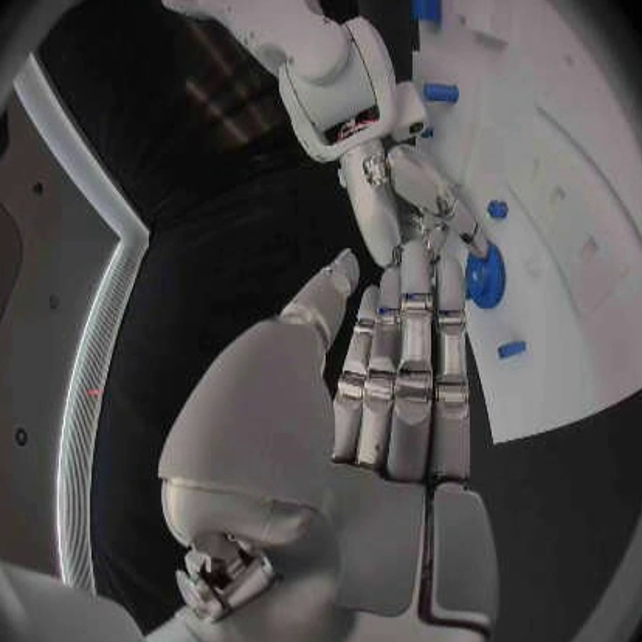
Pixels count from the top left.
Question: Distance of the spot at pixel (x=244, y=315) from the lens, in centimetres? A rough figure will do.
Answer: 80 cm.

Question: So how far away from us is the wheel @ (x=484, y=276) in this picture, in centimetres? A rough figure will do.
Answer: 17 cm.

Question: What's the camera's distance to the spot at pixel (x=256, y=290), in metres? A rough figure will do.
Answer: 0.84 m.

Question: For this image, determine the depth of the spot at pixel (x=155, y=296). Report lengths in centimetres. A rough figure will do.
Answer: 99 cm.

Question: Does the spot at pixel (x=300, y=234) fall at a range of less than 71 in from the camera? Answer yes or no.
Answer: Yes.

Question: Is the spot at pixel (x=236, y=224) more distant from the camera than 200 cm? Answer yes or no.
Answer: No.

